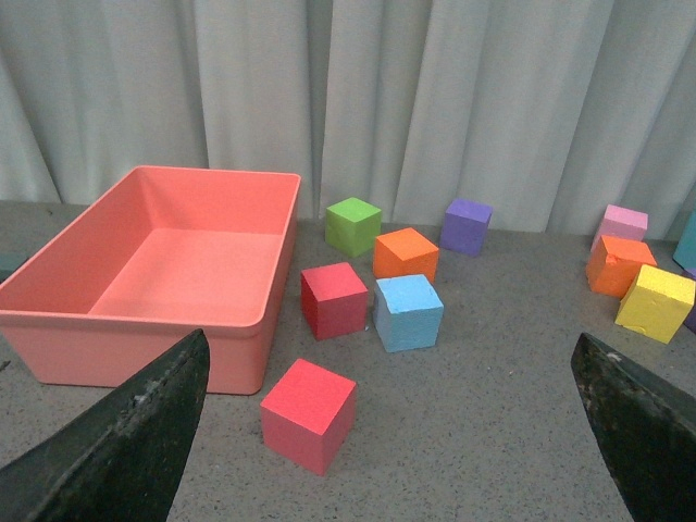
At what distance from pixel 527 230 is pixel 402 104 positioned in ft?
1.008

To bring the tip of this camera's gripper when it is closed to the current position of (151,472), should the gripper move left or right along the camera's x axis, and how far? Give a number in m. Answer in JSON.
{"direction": "left", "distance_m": 0.045}

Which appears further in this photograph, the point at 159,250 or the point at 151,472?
the point at 159,250

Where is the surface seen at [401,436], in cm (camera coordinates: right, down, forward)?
(5.0, 15.7, 40.2)

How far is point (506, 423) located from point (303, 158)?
483 millimetres

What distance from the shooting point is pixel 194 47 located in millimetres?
629

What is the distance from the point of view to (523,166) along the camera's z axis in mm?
690

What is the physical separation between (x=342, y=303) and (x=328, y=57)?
1.171 ft

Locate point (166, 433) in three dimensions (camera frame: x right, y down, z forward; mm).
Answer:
(-33, 31, 80)

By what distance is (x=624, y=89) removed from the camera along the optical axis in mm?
625

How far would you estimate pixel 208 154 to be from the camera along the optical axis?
2.317 ft

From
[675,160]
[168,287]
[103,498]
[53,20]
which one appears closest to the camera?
[103,498]

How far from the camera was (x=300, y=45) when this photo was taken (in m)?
0.608

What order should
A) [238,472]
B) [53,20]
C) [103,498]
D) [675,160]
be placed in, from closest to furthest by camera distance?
1. [103,498]
2. [238,472]
3. [53,20]
4. [675,160]

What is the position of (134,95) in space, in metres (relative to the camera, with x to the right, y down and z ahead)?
(-0.314, -0.254, 0.635)

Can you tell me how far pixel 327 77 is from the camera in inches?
24.26

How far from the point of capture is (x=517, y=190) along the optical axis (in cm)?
71.3

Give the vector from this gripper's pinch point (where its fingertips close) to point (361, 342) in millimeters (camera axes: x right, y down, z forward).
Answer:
(6, 68, 402)

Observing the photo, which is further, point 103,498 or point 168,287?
point 168,287

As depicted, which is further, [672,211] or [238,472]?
[672,211]

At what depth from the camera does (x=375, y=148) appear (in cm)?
69.7

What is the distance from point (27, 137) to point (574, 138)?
876mm

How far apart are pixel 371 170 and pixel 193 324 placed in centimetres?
44.0

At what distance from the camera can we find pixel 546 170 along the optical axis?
69.2 cm

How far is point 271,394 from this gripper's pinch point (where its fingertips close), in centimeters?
28.4

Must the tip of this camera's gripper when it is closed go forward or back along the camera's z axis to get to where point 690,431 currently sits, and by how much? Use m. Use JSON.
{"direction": "back", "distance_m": 0.032}

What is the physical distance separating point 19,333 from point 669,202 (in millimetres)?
905
